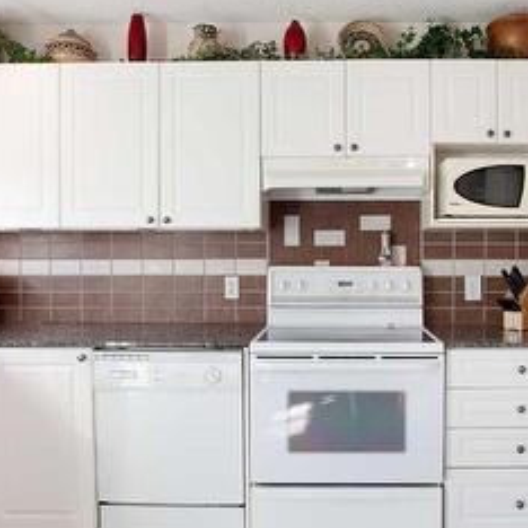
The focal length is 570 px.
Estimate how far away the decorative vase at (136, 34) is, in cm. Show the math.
Edges: (136, 12), (136, 62)
Real span: about 23.0 cm
Apparent span = 62 - 12 = 50 px
Depth = focal length * real span / apparent span = 570 * 23.0 / 50 = 262.2 cm
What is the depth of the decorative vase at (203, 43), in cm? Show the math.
Edges: (203, 23), (203, 59)
Real span: about 16.8 cm
Apparent span = 59 - 23 = 36 px
Depth = focal length * real span / apparent span = 570 * 16.8 / 36 = 266.0 cm
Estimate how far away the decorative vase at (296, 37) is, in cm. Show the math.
Edges: (294, 19), (294, 59)
Real span: about 18.4 cm
Apparent span = 59 - 19 = 40 px
Depth = focal length * real span / apparent span = 570 * 18.4 / 40 = 262.2 cm
